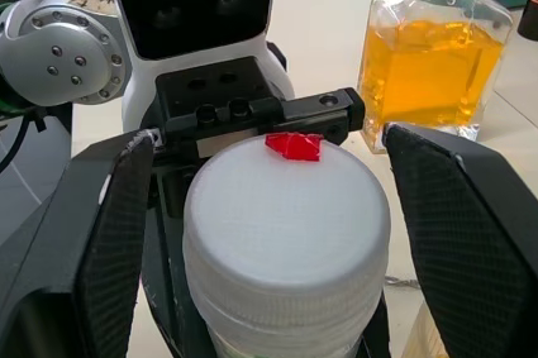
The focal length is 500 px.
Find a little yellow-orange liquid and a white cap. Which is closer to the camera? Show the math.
Little yellow-orange liquid: pixel (427, 70), depth ~ 35.2 cm
White cap: pixel (286, 238), depth ~ 8.6 cm
Depths: 8.6 < 35.2
Answer: white cap
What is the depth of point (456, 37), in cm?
34.5
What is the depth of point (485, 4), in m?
0.344
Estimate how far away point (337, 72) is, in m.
0.481
